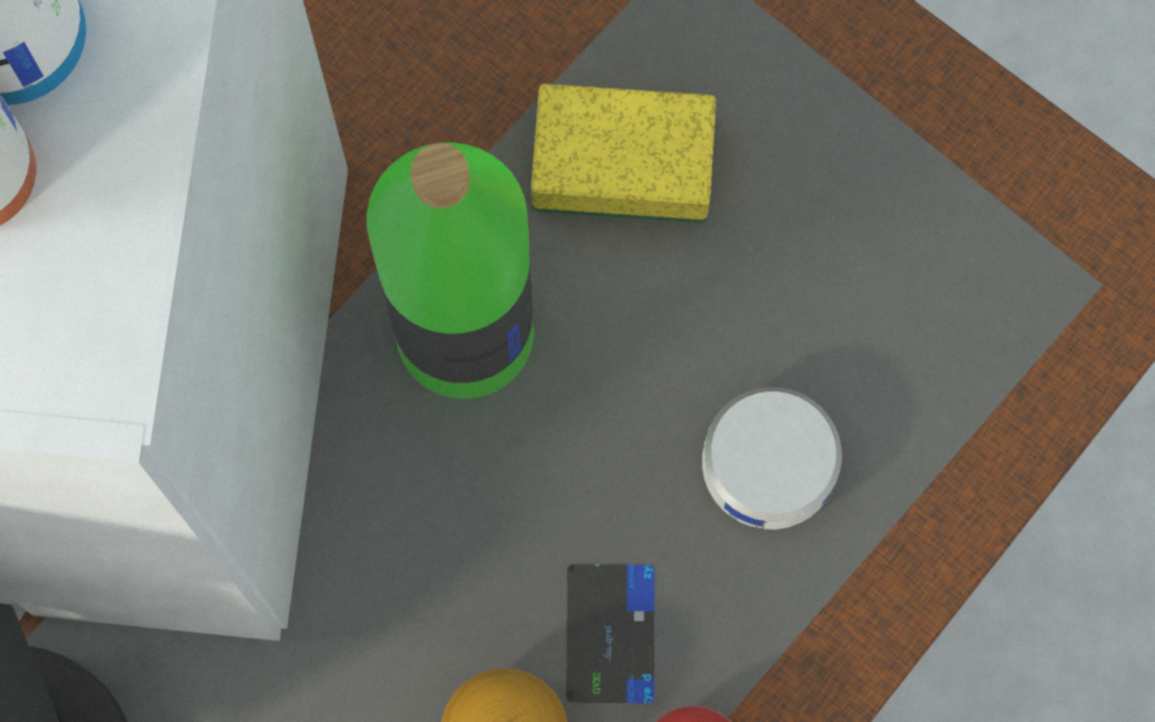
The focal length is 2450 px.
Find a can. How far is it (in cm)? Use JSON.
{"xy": [771, 458], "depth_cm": 150.7}
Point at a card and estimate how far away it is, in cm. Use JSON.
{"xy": [610, 634], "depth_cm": 151.3}
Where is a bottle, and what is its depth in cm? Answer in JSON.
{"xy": [454, 267], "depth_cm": 131.2}
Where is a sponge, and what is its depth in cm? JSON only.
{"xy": [623, 152], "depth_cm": 155.2}
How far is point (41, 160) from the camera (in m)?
1.054
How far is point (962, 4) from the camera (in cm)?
230.3
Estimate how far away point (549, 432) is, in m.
1.547
